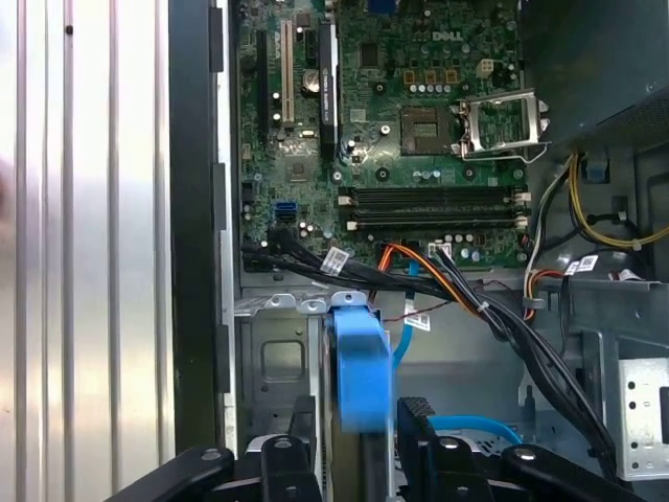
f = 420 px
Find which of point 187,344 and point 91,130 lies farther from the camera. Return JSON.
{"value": "point 91,130"}
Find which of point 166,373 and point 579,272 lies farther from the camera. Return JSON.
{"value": "point 166,373"}
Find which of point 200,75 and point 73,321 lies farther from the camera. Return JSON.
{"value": "point 73,321"}
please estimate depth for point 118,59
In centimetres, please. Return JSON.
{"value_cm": 36.6}
